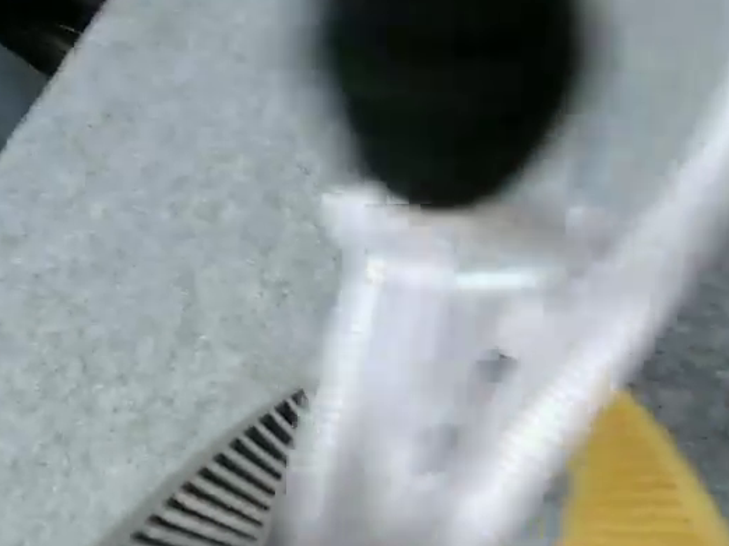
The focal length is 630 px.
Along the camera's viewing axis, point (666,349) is 262 millimetres out.
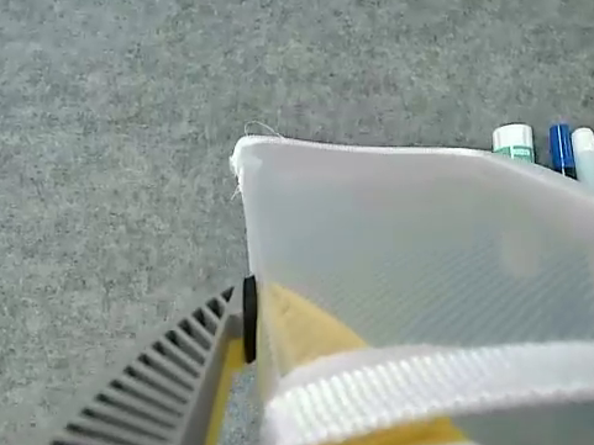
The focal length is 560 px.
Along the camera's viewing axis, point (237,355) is 100 millimetres out.
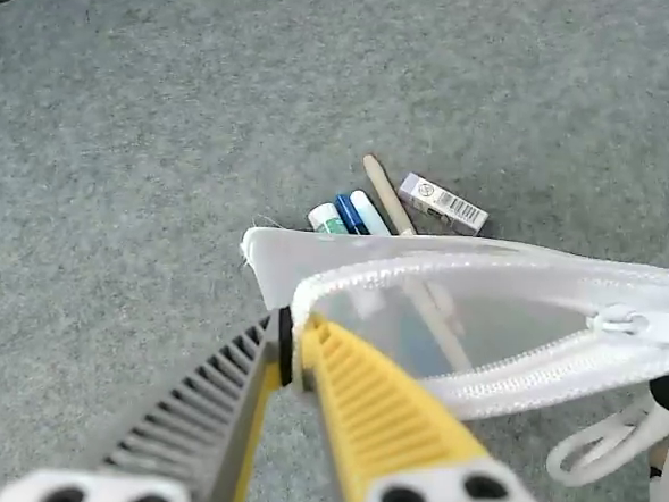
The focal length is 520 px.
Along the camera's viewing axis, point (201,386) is 98 millimetres out.
